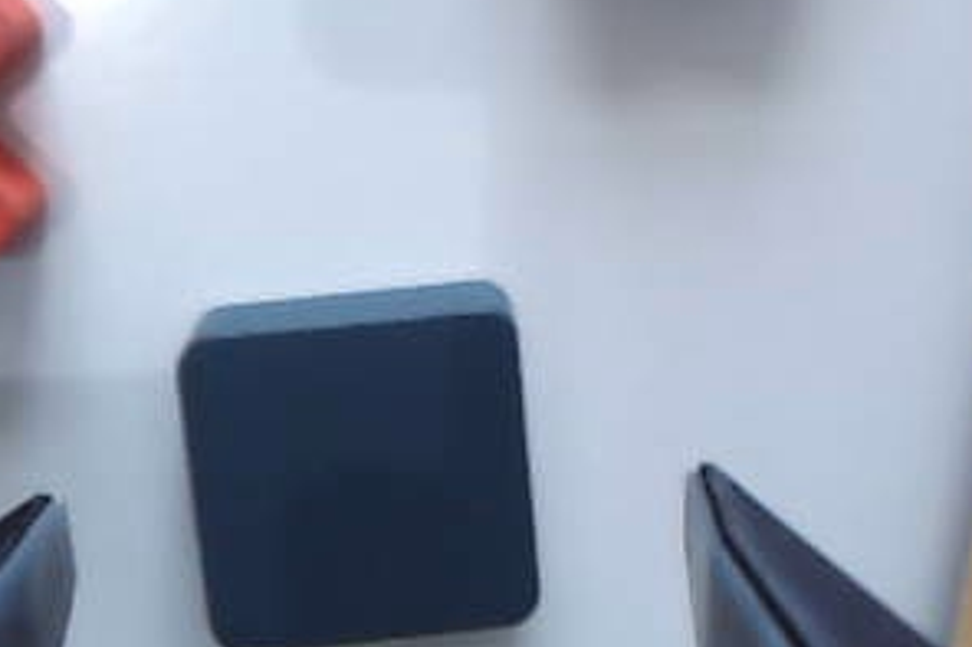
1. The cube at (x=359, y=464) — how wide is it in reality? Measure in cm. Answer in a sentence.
In reality, the cube at (x=359, y=464) is 3.1 cm wide.
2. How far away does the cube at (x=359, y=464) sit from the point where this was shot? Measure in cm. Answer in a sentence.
The distance from the camera to the cube at (x=359, y=464) is 13.4 cm.
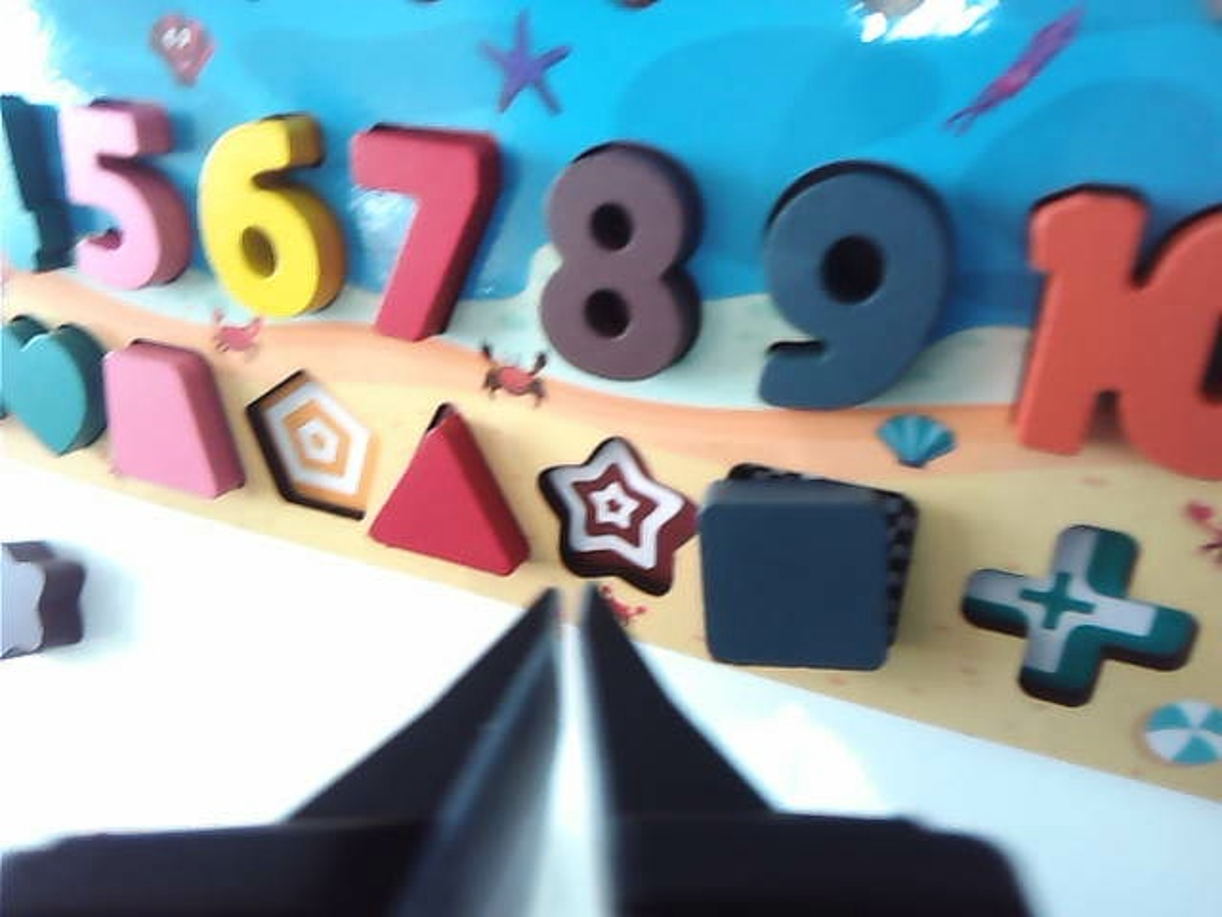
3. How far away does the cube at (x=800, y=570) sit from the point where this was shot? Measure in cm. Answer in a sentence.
The distance from the camera to the cube at (x=800, y=570) is 14.8 cm.
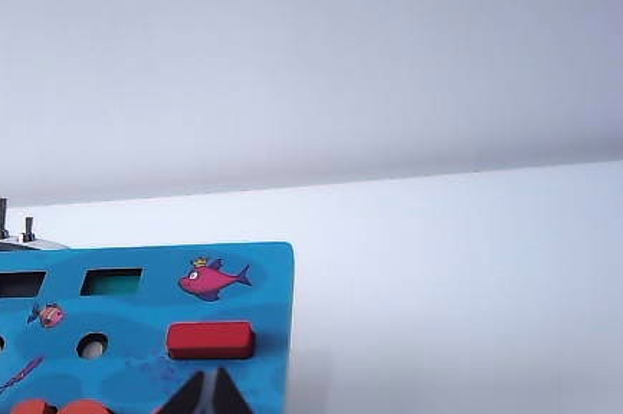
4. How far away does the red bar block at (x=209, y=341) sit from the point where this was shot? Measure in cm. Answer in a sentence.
The distance from the camera to the red bar block at (x=209, y=341) is 24.3 cm.
